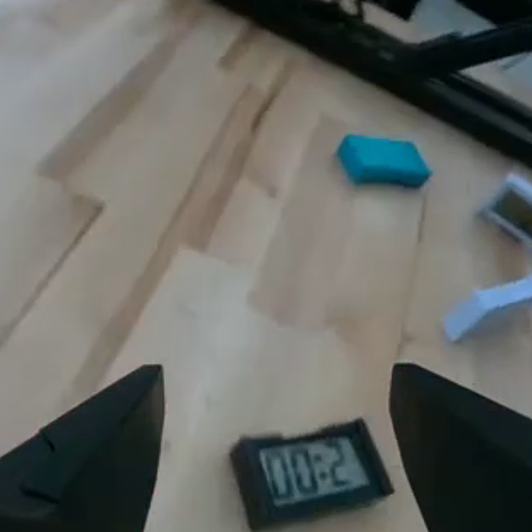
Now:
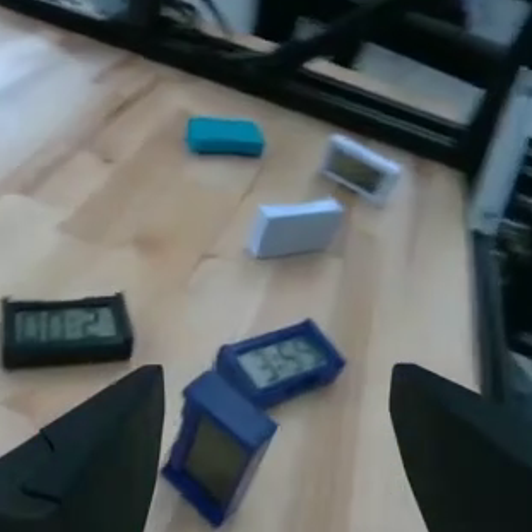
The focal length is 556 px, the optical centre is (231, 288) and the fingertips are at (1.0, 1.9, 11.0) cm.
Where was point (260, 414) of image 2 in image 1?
out of view
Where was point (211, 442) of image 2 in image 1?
out of view
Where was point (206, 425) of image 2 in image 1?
out of view
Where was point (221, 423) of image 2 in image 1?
out of view
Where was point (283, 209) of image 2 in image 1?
[496, 295]
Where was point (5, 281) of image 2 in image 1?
[215, 390]
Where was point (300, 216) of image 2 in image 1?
[513, 303]
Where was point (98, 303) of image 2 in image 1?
[337, 433]
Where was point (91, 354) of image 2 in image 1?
[343, 506]
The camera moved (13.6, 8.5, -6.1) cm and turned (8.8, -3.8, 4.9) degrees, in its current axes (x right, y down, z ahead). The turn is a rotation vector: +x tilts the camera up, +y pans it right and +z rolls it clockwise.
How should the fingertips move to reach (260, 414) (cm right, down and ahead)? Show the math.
In image 1: out of view, so can't triangulate
Depth ≈ 20.6 cm
Right of the camera = (x - centre x) · depth / focal length = (260 - 231) · 20.6 / 556 = 1.1 cm
Down from the camera = (y - centre y) · depth / focal length = (414 - 288) · 20.6 / 556 = 4.7 cm
Offset = (right, down, depth) - fingertips = (1.1, 4.7, 20.6) - (1.0, 1.9, 11.0) = (0.1, 2.8, 9.6) cm
Between the fingers? no
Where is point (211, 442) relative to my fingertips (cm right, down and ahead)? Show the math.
In image 1: out of view, so can't triangulate
Depth ≈ 21.0 cm
Right of the camera = (x - centre x) · depth / focal length = (211 - 231) · 21.0 / 556 = -0.8 cm
Down from the camera = (y - centre y) · depth / focal length = (442 - 288) · 21.0 / 556 = 5.8 cm
Offset = (right, down, depth) - fingertips = (-0.8, 5.8, 21.0) - (1.0, 1.9, 11.0) = (-1.8, 3.9, 10.0) cm
Between the fingers? no
